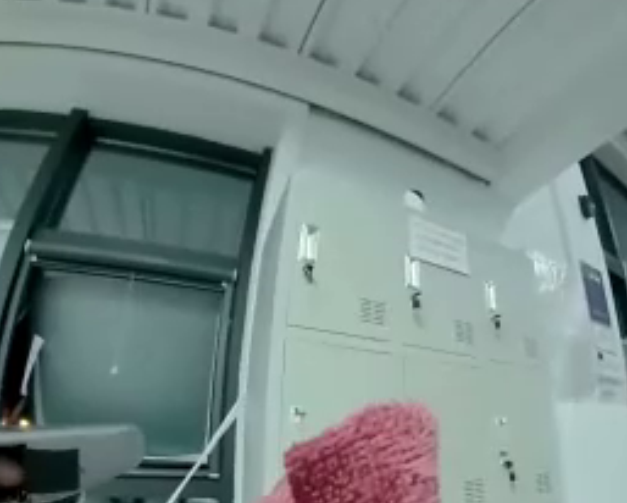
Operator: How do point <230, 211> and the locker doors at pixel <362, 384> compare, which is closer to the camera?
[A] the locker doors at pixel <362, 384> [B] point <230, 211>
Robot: A
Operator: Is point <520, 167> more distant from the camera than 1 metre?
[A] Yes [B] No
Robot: A
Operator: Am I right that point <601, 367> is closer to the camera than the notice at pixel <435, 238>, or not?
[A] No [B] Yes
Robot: A
